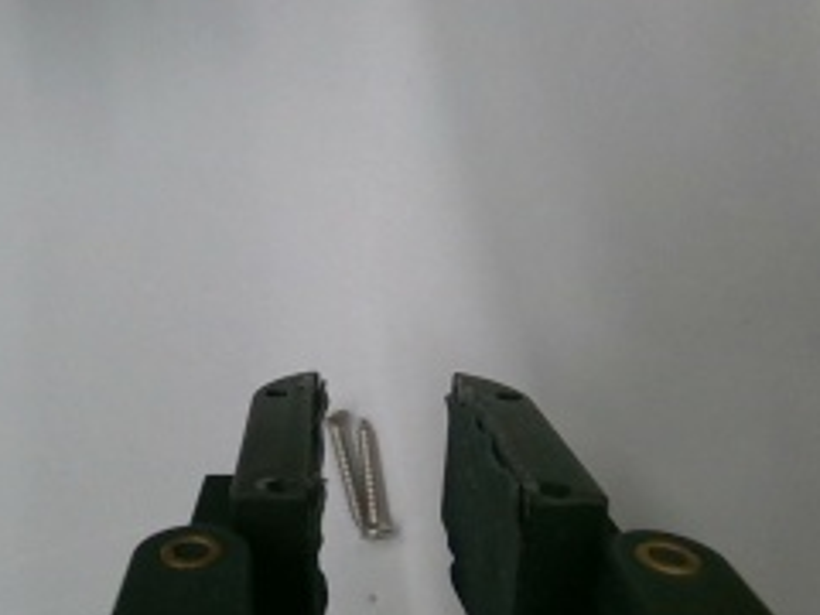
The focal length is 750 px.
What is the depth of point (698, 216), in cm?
15.5
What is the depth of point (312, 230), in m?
0.172
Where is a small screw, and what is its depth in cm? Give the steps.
Position in the image: (360, 473)
Edges: (348, 411), (377, 538)
Size in the image = √((377 − 348)² + (538 − 411)²) = 130 px
Physical size ≈ 2.7 cm
Distance from the camera = focal length × physical size / size in the image = 750 × 2.7 / 130 = 15.6 cm
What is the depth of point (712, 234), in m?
0.154
